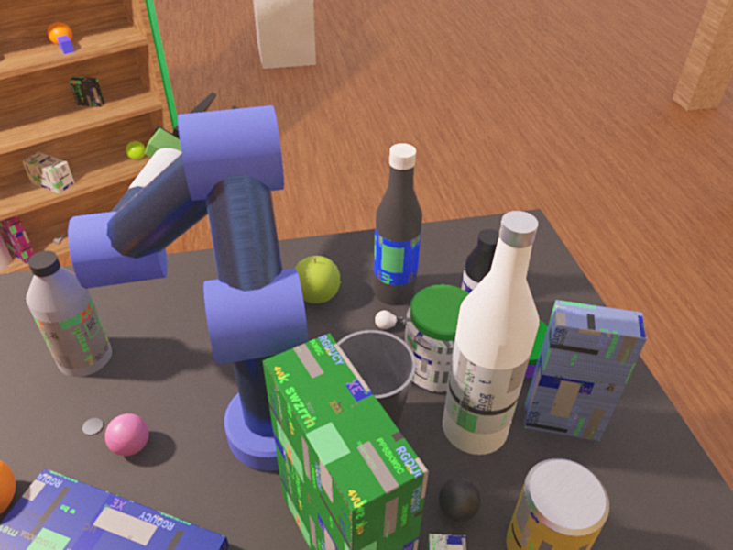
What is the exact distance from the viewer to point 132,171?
2.038 m

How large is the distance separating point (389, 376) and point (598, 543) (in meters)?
0.273

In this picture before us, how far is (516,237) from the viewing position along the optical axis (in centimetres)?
53.8

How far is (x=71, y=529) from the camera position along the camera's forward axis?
0.629 meters

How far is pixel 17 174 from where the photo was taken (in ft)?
6.513

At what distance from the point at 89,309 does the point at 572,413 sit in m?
0.568

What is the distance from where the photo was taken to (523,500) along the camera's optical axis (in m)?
0.575

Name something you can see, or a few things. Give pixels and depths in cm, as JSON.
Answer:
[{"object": "bottle", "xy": [67, 317], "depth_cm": 72.9}]

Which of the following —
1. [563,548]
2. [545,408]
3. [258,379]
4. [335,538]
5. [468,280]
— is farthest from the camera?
[468,280]

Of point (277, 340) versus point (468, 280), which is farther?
point (468, 280)

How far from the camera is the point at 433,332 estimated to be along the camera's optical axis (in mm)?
714

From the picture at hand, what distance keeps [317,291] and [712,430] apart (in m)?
1.253

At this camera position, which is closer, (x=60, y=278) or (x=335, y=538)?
(x=335, y=538)

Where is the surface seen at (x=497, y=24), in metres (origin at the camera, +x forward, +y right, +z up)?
(3.538, 0.723, 1.387)

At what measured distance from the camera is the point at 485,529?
65.6cm

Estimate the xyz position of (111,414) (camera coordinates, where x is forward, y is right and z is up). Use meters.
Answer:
(0.753, -0.301, -0.165)

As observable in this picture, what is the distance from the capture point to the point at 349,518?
1.451ft

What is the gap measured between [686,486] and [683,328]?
1303 mm
